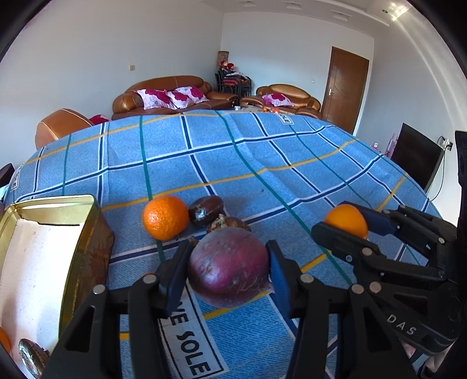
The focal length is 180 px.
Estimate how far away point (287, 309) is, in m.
0.07
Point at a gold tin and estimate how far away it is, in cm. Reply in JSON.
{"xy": [88, 270], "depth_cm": 9.8}
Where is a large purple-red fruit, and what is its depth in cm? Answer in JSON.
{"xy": [229, 262], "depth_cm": 8.8}
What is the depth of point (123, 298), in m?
0.07
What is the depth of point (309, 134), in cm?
36.9
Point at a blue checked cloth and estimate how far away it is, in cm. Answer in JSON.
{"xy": [279, 171], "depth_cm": 27.8}
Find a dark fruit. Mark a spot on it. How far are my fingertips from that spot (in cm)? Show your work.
Where the fingertips would meet: pixel (227, 245), depth ≈ 13.1 cm
Dark fruit: pixel (206, 208), depth ≈ 17.1 cm
Forward = object depth − fingertip depth = 17.1 − 13.1 = 4.0 cm
Right of the fingertips ≈ -2.0 cm
Down from the fingertips ≈ -2.6 cm
Total distance = √(forward² + right² + down²) = √(4.0² + (-2.0)² + (-2.6)²) = 5.2 cm
